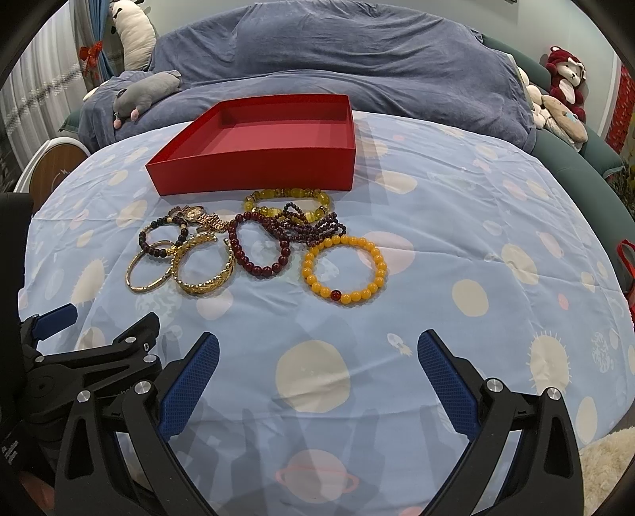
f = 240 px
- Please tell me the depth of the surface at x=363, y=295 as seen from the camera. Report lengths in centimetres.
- Maybe 17.0 cm.
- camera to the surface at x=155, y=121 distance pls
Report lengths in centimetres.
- The camera is 76.2 cm from the surface at x=155, y=121.
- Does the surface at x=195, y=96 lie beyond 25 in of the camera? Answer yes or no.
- Yes
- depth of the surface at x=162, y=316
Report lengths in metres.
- About 0.162 m.
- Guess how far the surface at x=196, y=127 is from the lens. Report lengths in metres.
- Somewhere near 0.310 m.
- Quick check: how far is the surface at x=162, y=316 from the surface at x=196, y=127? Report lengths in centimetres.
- About 30.8 cm, straight-line.
